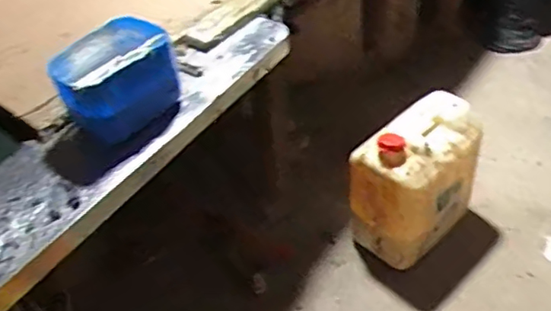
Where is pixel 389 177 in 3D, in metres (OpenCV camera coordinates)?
(0.277, 0.053, 1.378)

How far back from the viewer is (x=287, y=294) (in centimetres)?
159.5

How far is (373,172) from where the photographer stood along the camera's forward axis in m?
1.395

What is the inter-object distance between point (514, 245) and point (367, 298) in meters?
0.453

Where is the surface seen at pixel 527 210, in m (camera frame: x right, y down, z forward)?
(0.750, 0.164, 1.680)

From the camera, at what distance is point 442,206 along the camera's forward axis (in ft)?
4.941

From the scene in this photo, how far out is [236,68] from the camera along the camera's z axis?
1.089 m

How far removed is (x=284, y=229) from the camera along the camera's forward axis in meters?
1.728

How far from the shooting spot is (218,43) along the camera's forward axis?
3.781 feet

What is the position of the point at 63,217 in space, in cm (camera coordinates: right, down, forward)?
(-30.9, 9.0, 82.3)

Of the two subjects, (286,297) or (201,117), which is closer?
(201,117)

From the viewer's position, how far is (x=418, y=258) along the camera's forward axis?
1529mm

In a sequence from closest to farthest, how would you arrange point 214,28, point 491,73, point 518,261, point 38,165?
1. point 38,165
2. point 214,28
3. point 518,261
4. point 491,73

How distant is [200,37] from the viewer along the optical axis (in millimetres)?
1183

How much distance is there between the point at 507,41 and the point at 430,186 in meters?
1.115

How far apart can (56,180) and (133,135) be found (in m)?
0.154

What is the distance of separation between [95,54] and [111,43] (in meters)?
0.036

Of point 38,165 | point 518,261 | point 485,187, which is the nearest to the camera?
point 38,165

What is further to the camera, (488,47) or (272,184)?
(488,47)

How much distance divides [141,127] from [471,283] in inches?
39.48

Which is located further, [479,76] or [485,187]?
[479,76]

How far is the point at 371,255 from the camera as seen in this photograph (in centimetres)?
156.6

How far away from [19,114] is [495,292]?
122.3 cm
